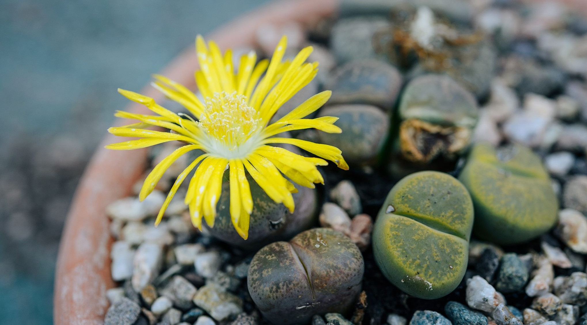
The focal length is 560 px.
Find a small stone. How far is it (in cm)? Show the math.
Location: (136, 207)
Edge pixels: (107, 213), (164, 200)
Size in the image = sqrt((164 - 107)**2 + (213 - 200)**2) = 58 px
True size ~ 1.1 cm
Depth = focal length * true size / size in the image = 560 * 1.1 / 58 = 10.6 cm
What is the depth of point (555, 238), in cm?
10.0
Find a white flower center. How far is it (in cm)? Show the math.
Location: (230, 126)
Edge pixels: (216, 93), (243, 157)
Size in the image = sqrt((243 - 216)**2 + (157 - 93)**2) = 69 px
True size ~ 1.1 cm
Depth = focal length * true size / size in the image = 560 * 1.1 / 69 = 8.9 cm
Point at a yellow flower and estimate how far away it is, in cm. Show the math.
Location: (235, 131)
Edge pixels: (106, 147), (337, 118)
Size in the image = sqrt((337 - 106)**2 + (147 - 118)**2) = 233 px
True size ~ 3.7 cm
Depth = focal length * true size / size in the image = 560 * 3.7 / 233 = 8.9 cm
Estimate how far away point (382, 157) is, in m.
0.10
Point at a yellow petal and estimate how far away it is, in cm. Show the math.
Location: (314, 150)
Edge pixels: (264, 139), (348, 165)
Size in the image = sqrt((348 - 264)**2 + (165 - 139)**2) = 88 px
True size ~ 1.3 cm
Depth = focal length * true size / size in the image = 560 * 1.3 / 88 = 8.3 cm
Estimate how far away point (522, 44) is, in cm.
13.6
